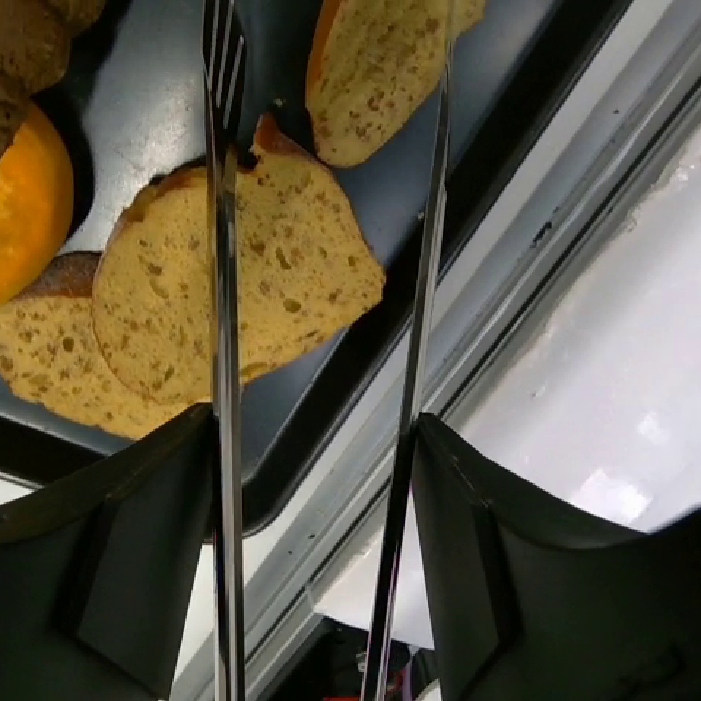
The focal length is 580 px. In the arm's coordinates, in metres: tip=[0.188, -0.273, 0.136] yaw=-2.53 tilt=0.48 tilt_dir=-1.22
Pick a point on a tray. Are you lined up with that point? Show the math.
Tray: pixel (145, 130)
Spot straight below the gripper: (291, 306)
Gap right in the picture ≈ -0.055 m
Gap up in the picture ≈ 0.065 m
Picture right, in the arm's axes = (cos(yaw), sin(yaw)) = (cos(-2.53), sin(-2.53)) = (-0.819, -0.574)
Picture up, in the arm's axes = (-sin(yaw), cos(yaw)) = (0.574, -0.819)
Move = gap right × picture right + gap up × picture up = -0.055 × (-0.819, -0.574) + 0.065 × (0.574, -0.819) = (0.082, -0.022) m
Target = tip + move = (0.188, -0.273) + (0.082, -0.022) = (0.270, -0.295) m
Length of the move = √(0.082² + (-0.022)²) = 0.085 m
Lined up (within 0.02 m)? 0.085 ≥ 0.02, so no
